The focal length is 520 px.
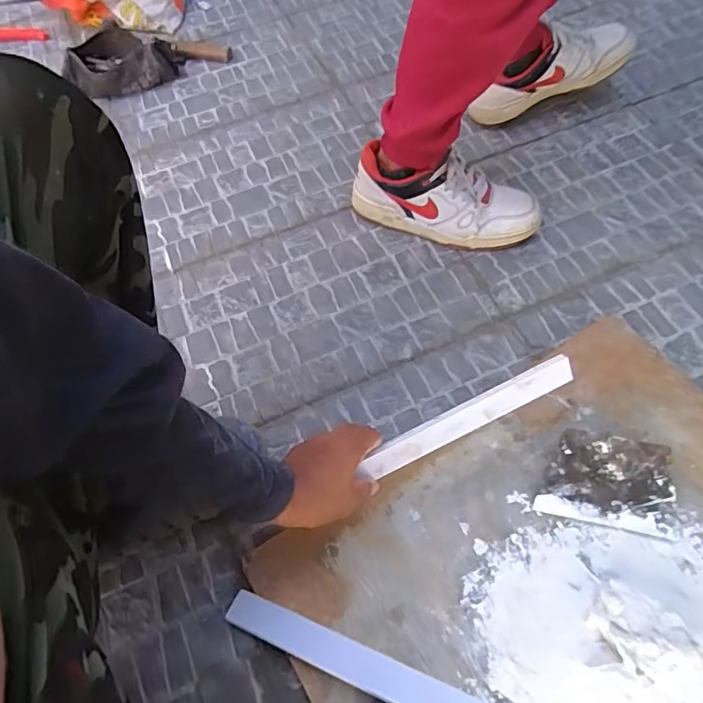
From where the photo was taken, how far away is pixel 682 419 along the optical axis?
0.657m

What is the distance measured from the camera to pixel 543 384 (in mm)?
549

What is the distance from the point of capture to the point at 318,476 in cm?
48.5

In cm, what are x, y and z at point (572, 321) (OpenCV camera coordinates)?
(31.6, -4.2, 74.7)

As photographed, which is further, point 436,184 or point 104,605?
point 436,184

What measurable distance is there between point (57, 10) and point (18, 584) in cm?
146.0

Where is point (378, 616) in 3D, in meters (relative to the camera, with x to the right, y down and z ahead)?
(0.028, 0.284, 0.560)

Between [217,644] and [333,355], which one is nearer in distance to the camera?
[217,644]

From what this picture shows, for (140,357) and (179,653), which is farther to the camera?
(179,653)

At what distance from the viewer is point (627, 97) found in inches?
40.07

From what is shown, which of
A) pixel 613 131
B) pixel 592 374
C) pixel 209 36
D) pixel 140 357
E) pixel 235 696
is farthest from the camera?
pixel 209 36

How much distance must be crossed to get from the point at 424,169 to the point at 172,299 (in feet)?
1.422

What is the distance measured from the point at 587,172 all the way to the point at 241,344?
664 millimetres

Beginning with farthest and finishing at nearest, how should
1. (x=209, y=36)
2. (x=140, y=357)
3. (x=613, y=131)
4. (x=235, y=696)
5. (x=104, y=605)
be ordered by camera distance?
(x=209, y=36) → (x=613, y=131) → (x=104, y=605) → (x=235, y=696) → (x=140, y=357)

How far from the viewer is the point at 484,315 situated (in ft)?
2.472

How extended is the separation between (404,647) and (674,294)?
2.011 ft

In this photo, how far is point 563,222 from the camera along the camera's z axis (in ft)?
2.790

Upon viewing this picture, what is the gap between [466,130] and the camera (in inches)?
38.44

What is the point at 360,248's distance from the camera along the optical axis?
846 mm

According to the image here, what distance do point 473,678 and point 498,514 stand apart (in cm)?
16.8

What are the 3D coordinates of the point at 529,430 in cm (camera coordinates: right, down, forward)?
(22.3, 9.9, 65.7)

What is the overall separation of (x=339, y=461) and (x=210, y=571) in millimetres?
241

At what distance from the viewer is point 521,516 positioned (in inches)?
23.78
